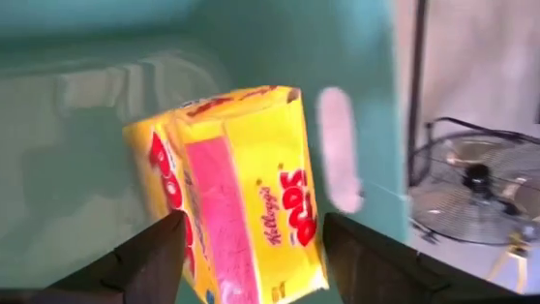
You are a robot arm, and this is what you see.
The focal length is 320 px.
Measured in the wrist cam image, the teal bin seen at (36, 126)'s vertical distance from the end effector's aim line is 1.9 cm up.
For the fingers to line up with the teal bin seen at (36, 126), the hand should shift 11.8 cm left.
Along the tool axis, the teal bin seen at (36, 126) sits beyond the tool tip by 7.6 cm.
